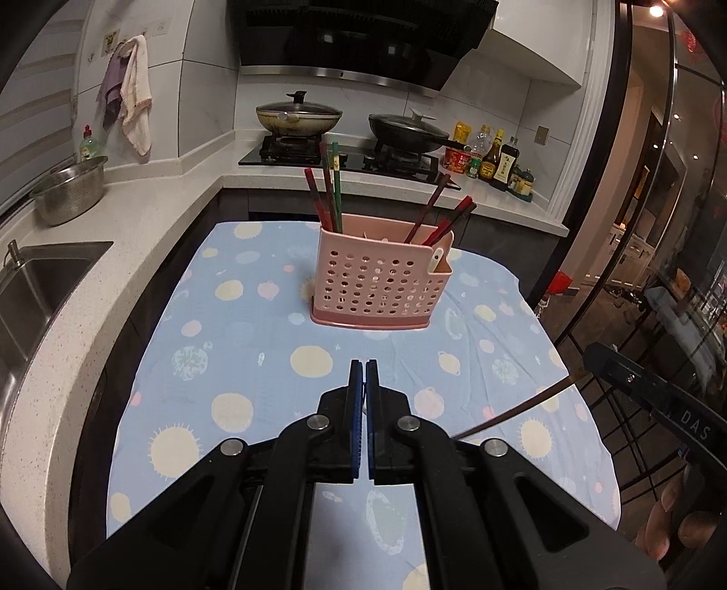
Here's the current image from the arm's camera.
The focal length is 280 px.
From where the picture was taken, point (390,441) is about 74 mm away.
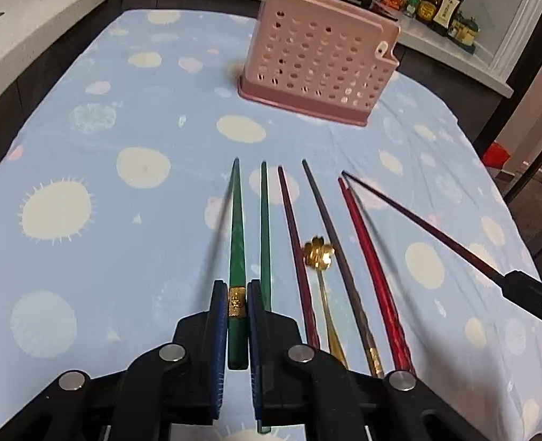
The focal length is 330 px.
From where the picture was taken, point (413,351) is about 236 mm away.
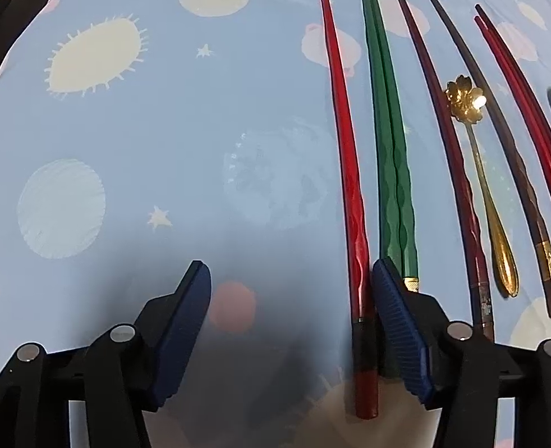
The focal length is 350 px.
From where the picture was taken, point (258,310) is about 124 mm away.
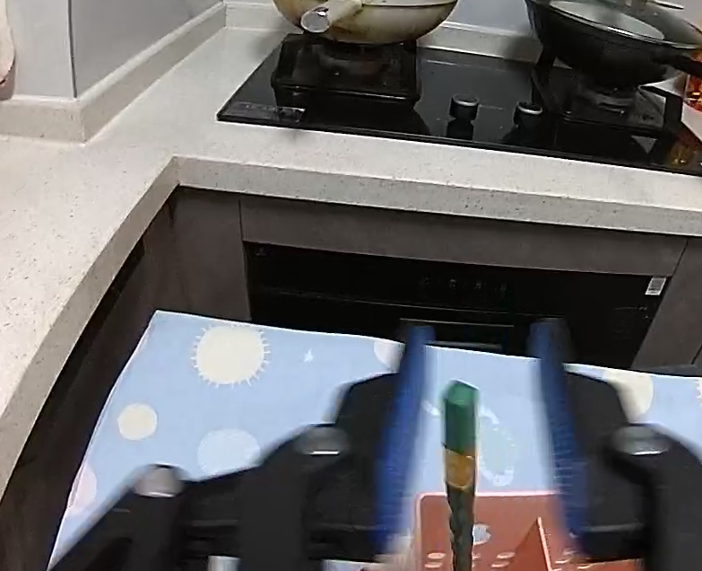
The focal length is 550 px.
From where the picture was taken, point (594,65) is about 729 mm away.
